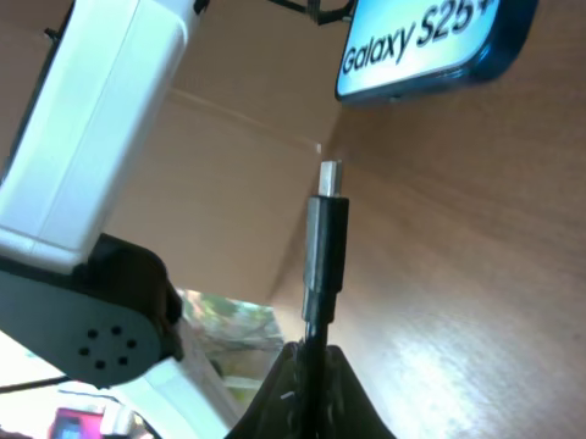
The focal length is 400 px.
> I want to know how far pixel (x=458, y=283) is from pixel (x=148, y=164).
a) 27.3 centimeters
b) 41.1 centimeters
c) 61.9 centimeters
c
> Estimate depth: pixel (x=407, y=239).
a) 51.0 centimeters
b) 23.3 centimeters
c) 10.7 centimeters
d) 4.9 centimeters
a
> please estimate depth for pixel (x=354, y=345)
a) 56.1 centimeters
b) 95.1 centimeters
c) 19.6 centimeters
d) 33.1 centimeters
a
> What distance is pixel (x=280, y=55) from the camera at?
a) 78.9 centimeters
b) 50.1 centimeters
a
